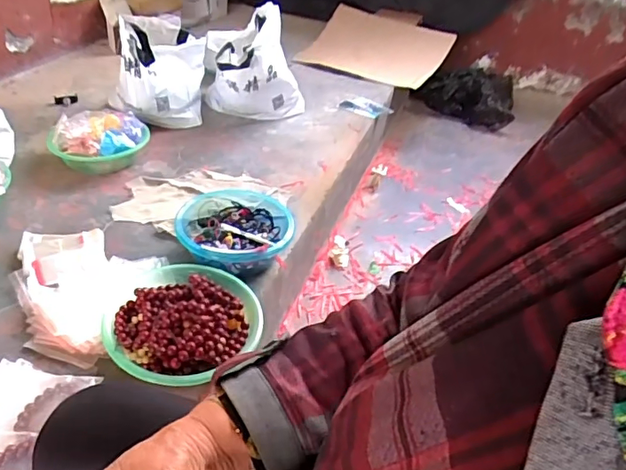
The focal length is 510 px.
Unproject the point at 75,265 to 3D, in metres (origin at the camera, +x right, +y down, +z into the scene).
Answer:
(-0.435, 0.056, 0.892)

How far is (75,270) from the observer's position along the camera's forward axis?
88.7 cm

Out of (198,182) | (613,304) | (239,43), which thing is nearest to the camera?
(613,304)

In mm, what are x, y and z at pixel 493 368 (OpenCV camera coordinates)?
(69, 52, 212)

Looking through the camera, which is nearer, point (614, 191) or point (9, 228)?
point (614, 191)

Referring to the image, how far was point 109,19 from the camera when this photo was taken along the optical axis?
198.9 centimetres

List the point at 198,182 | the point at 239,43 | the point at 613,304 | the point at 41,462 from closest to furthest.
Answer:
the point at 613,304, the point at 41,462, the point at 198,182, the point at 239,43

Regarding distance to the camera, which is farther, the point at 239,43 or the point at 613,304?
the point at 239,43

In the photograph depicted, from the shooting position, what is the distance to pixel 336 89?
5.896 feet

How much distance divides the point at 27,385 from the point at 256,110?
103.7 cm

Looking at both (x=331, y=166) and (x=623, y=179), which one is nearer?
(x=623, y=179)

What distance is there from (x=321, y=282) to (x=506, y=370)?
1.041m

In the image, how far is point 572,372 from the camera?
0.526 ft

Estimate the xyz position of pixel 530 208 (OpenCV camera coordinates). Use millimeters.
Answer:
(95, -12, 244)

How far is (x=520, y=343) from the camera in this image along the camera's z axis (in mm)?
207

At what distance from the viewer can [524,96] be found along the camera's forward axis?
7.996ft

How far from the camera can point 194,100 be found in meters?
1.501

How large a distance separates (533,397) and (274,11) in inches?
59.03

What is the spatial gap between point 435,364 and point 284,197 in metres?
0.980

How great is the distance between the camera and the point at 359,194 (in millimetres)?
1608

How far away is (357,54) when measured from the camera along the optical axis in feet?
6.548

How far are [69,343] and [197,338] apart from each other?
0.222 meters

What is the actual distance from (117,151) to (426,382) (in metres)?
1.088
